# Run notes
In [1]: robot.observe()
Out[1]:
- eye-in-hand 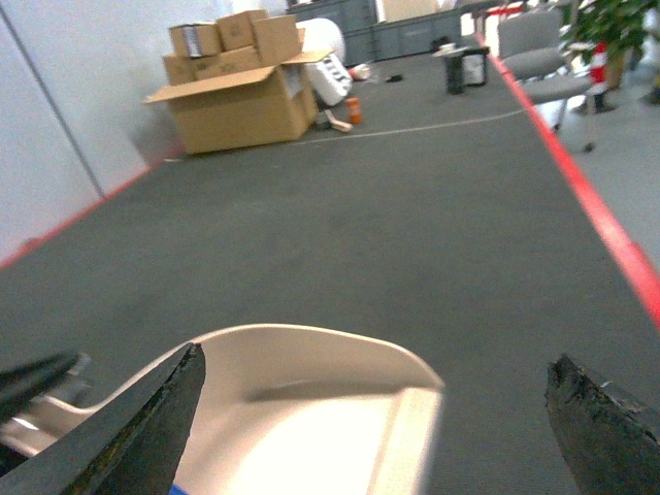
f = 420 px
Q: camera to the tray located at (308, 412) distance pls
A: 10.4 inches
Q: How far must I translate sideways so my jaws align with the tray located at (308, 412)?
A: Left by 1.1 inches
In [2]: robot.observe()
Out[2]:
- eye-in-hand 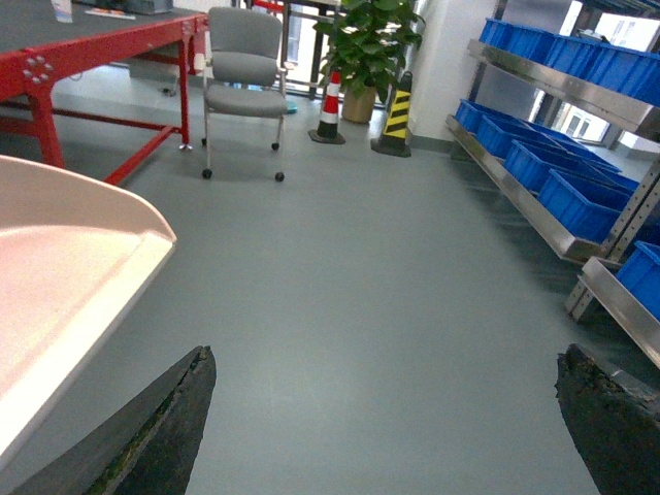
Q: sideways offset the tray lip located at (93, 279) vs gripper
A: Left by 6.5 inches
